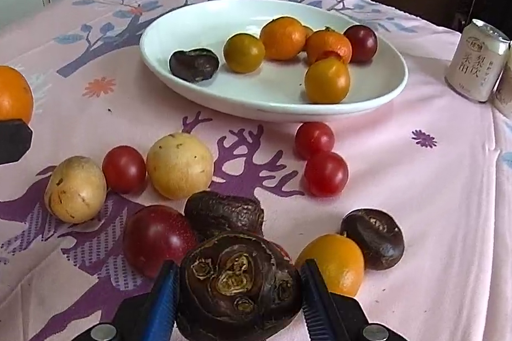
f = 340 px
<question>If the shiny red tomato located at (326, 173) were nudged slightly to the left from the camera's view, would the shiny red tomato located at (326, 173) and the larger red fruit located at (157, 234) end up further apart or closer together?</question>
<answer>Closer together.</answer>
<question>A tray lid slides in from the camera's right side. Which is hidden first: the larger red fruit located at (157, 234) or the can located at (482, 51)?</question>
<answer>The can.</answer>
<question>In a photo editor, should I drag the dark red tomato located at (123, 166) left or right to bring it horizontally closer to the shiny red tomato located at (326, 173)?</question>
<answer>Right.</answer>
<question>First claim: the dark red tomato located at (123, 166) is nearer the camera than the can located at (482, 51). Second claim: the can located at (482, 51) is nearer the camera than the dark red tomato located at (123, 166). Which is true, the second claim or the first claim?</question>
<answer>The first claim.</answer>
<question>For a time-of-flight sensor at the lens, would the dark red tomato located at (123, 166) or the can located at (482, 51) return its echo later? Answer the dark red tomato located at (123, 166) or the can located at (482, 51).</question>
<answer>The can.</answer>
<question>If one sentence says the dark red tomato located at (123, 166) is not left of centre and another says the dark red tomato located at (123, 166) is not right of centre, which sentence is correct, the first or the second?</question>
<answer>The second.</answer>
